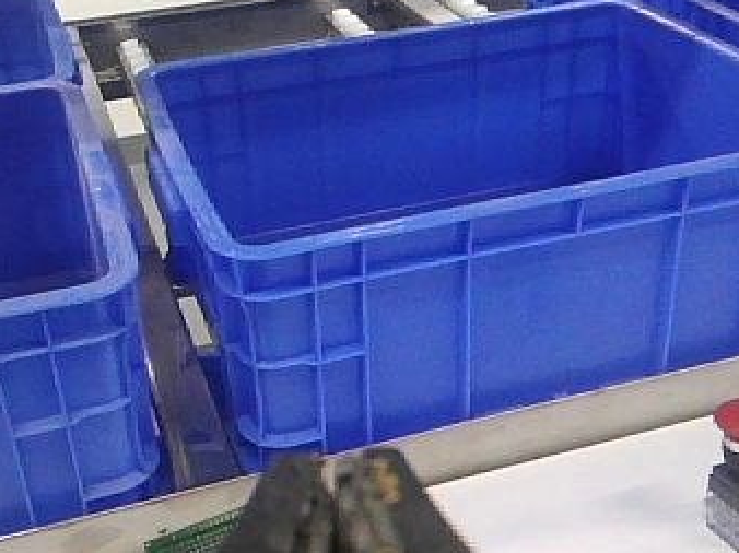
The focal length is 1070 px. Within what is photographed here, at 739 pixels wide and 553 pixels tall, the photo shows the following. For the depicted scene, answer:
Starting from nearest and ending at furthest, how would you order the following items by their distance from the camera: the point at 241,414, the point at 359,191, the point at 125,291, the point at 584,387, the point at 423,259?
the point at 125,291
the point at 423,259
the point at 241,414
the point at 584,387
the point at 359,191

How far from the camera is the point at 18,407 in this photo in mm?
560

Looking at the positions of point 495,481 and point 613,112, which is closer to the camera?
point 495,481

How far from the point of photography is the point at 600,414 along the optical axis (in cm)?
69.3

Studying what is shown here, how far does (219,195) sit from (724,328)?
0.400 m

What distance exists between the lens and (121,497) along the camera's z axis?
2.026ft

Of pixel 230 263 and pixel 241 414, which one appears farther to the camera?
pixel 241 414

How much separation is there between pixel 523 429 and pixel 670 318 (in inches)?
4.59

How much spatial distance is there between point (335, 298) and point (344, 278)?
13 mm

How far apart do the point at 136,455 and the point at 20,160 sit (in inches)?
11.87

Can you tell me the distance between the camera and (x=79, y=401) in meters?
0.573

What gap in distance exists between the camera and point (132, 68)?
132.4 centimetres

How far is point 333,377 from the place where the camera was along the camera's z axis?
2.046 ft

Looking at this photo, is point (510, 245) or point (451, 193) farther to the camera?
point (451, 193)

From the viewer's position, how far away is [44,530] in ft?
1.958

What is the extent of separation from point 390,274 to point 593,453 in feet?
0.630

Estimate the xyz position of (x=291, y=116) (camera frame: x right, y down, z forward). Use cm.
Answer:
(-6.3, -12.8, 86.0)

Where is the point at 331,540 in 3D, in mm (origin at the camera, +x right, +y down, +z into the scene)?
(-4, 28, 113)

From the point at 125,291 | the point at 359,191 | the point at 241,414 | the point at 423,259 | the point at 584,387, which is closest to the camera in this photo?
the point at 125,291

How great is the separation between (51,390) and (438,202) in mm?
460

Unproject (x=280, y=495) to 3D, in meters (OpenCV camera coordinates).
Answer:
(-0.009, 0.023, 0.112)

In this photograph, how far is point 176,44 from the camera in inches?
56.78

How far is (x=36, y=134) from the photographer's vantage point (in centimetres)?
79.7
